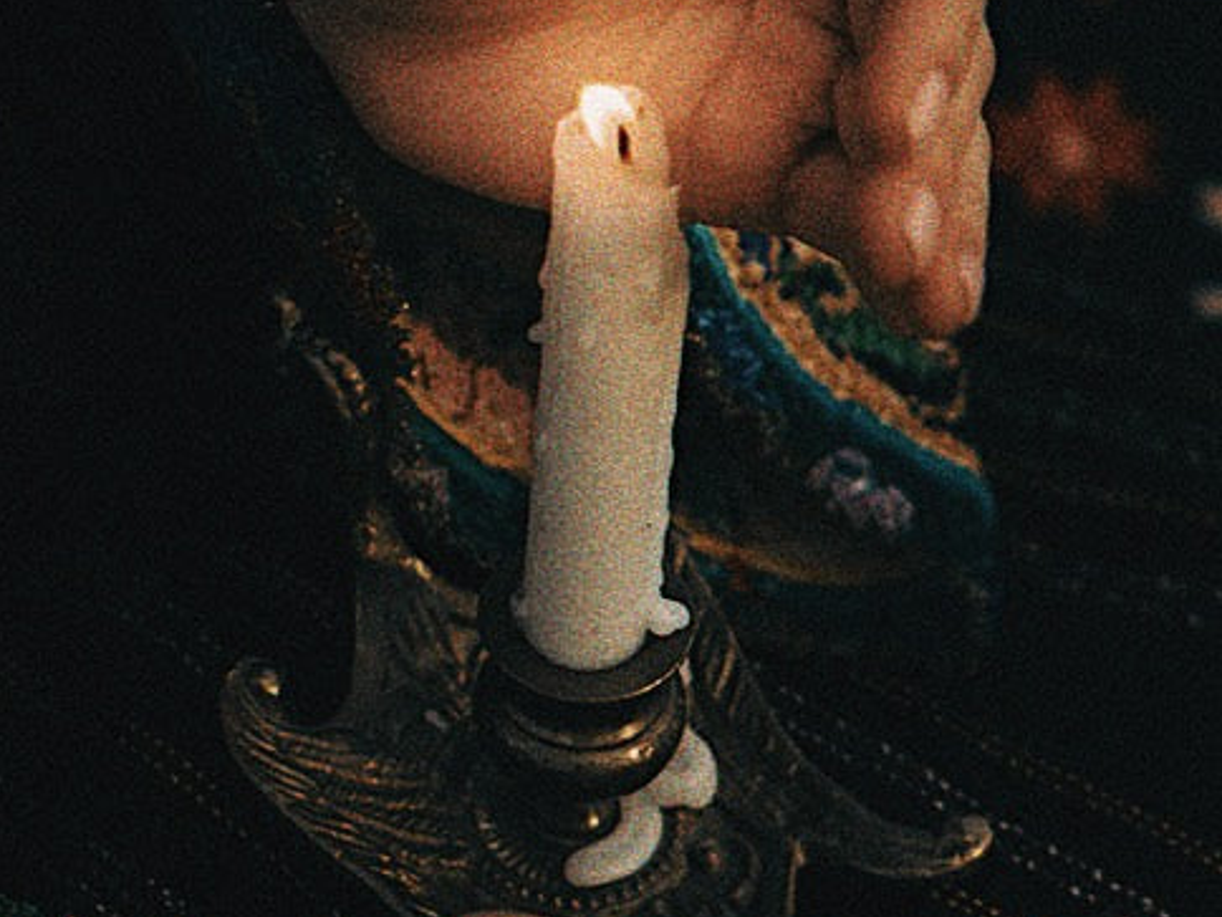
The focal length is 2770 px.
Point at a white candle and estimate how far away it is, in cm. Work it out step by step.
Position in the image: (607, 390)
Endpoints: (592, 668), (617, 87)
Size in the image = √((617 − 592)² + (668 − 87)²) = 582 px
True size ≈ 8.6 cm
Distance = focal length × true size ÷ size in the image = 2770 × 8.6 ÷ 582 = 40.9 cm
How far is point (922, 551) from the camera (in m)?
0.59
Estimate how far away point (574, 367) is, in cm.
40.5
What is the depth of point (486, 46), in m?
0.51
